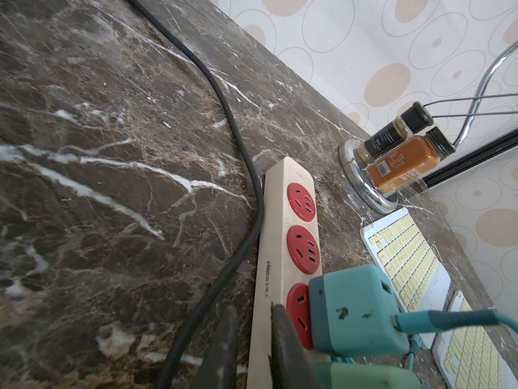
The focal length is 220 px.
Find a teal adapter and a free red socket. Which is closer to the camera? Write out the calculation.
Teal adapter: pixel (353, 305), depth: about 12.2 cm
Free red socket: pixel (299, 197), depth: about 20.0 cm
Depths: 12.2 < 20.0
Closer to the camera: teal adapter
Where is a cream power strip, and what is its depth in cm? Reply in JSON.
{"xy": [288, 257], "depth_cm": 15.7}
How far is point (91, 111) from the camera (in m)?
0.156
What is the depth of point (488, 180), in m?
0.673
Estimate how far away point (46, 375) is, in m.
0.090
